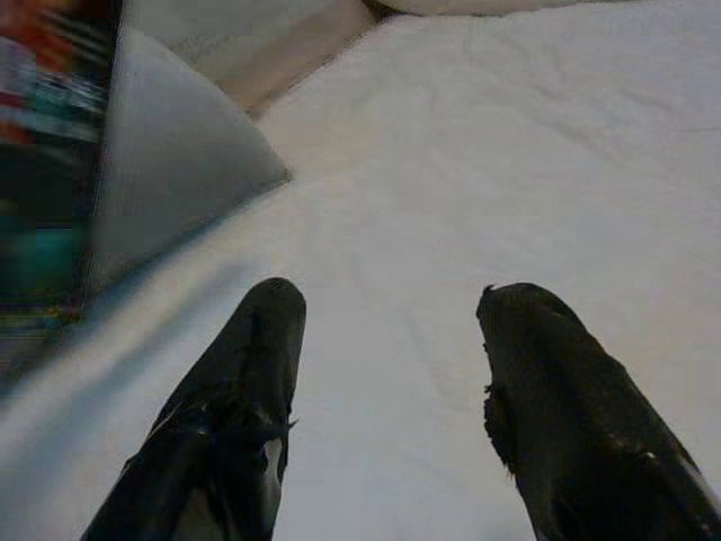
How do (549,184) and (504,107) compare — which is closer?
(549,184)

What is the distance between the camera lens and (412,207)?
1.410 feet

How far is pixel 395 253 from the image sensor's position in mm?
383

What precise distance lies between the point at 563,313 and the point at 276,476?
0.184ft

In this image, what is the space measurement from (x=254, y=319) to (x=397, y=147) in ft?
1.55

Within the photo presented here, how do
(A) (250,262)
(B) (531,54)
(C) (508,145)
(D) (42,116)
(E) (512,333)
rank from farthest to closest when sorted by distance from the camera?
(B) (531,54) > (C) (508,145) > (A) (250,262) > (D) (42,116) > (E) (512,333)

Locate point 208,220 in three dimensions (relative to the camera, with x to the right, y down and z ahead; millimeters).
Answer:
(-150, -47, 451)

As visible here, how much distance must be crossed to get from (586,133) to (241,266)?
38.9 cm

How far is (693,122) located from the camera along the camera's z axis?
1.576ft

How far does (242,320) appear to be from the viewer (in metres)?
0.08

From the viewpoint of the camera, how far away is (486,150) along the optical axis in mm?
495

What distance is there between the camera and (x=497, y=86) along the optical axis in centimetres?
62.2

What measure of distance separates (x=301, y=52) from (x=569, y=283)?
67.8cm

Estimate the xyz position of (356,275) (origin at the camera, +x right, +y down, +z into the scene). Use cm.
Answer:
(-0.4, 0.6, 36.8)

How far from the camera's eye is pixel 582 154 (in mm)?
461

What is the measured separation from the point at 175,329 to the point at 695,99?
1.950ft

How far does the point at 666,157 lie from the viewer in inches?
17.30

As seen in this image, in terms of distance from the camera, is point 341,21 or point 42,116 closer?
point 42,116

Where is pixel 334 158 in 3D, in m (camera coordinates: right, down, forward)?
(-0.031, -0.126, 0.524)

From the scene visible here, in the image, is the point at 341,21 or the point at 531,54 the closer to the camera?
the point at 531,54

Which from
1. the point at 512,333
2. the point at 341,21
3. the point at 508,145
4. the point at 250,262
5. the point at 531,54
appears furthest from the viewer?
the point at 341,21

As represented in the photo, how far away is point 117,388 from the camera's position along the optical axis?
1.010 ft

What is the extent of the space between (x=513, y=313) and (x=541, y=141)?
46.5 centimetres
